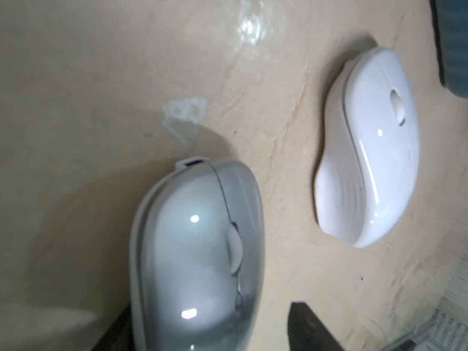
Exercise: find the lateral displacement from the fingertips to the grey mouse @ (198, 265). Reply in plain English.
Answer:
About 0.6 centimeters left.
